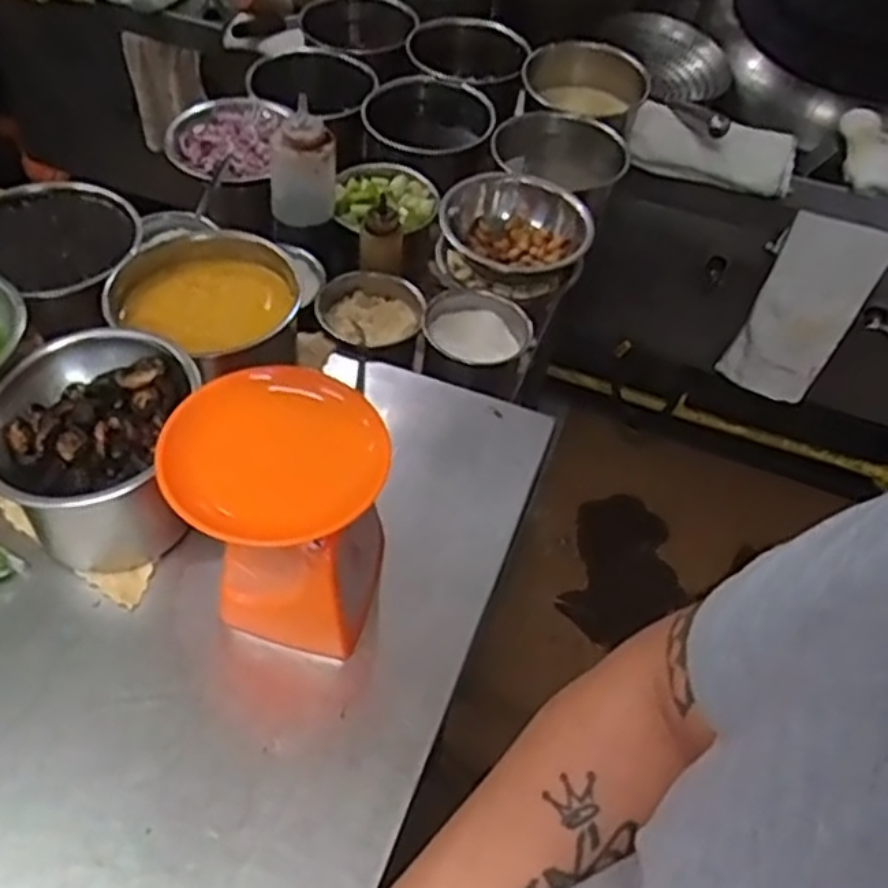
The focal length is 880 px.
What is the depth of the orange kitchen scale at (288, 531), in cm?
67.4
